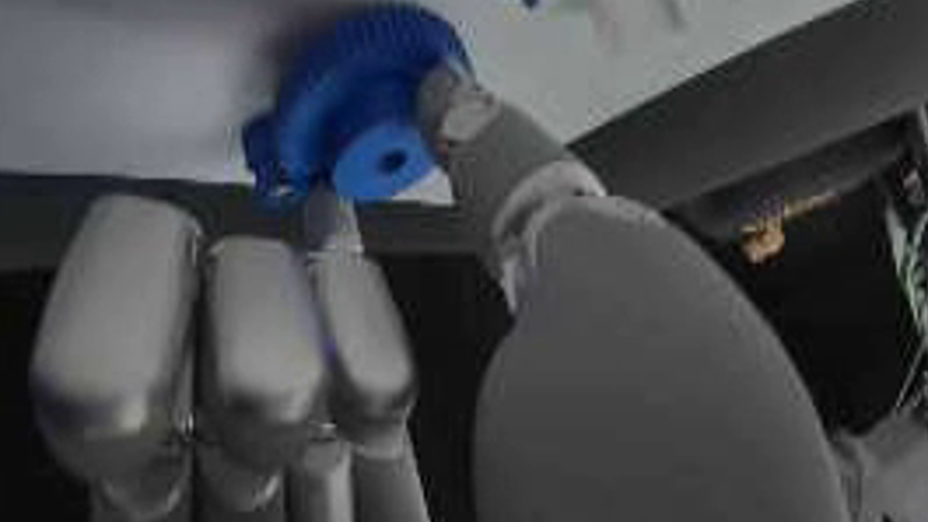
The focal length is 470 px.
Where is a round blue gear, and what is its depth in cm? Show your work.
Pixel: (341, 117)
Opposite edges: (311, 187), (433, 12)
Size in pixels = √((433 - 311)² + (187 - 12)²) = 213 px
Physical size ≈ 5.5 cm
Depth = focal length · physical size / size in pixels = 470 · 5.5 / 213 = 12.1 cm
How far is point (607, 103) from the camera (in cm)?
20.8
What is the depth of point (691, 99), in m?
0.24
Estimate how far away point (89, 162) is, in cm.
13.0
